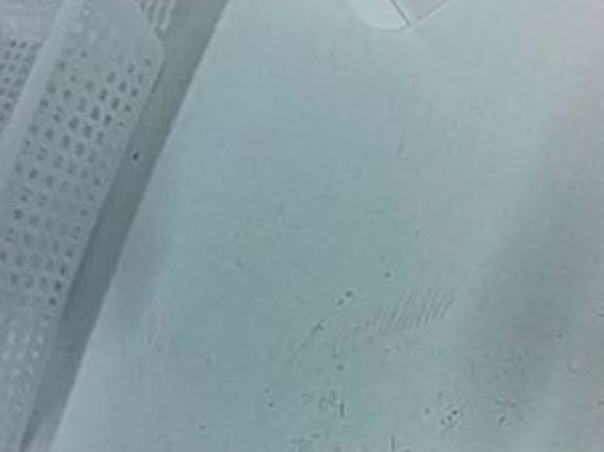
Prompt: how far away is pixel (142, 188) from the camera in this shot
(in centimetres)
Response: 38.2 centimetres

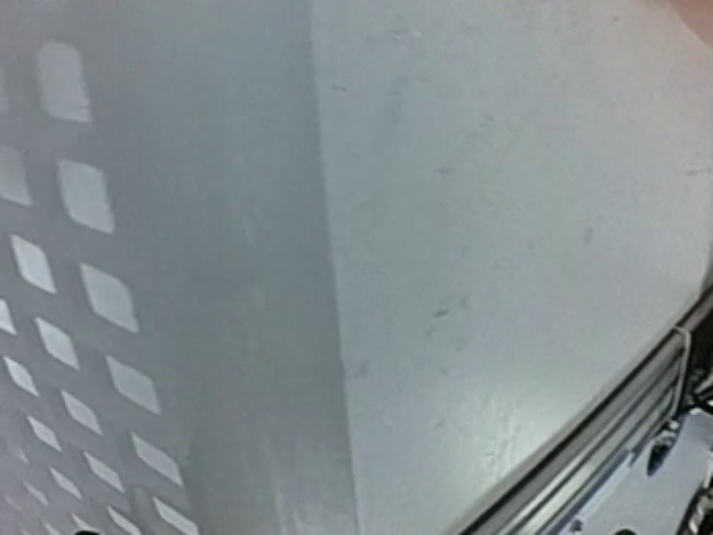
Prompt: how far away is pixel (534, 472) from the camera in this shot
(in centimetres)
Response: 39.7 centimetres

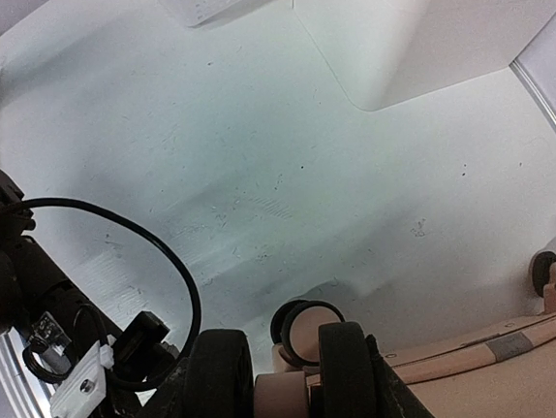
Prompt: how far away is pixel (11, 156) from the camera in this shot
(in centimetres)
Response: 34.9 centimetres

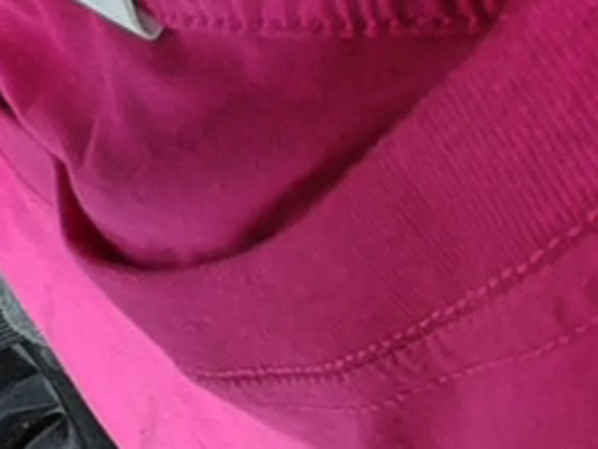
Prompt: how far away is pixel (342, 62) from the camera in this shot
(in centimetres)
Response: 9.2 centimetres

